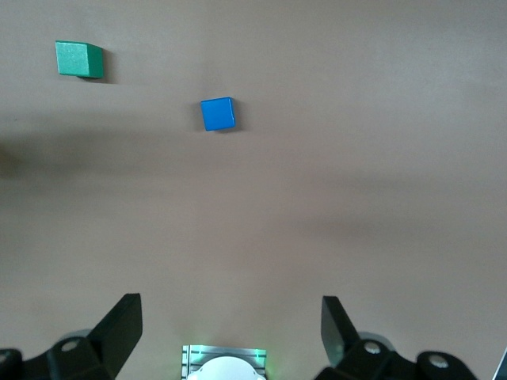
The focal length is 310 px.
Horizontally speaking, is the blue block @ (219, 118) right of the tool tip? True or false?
false
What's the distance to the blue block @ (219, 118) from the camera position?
Somewhere near 51.0 cm.
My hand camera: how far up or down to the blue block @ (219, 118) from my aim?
Go 14.0 cm up.
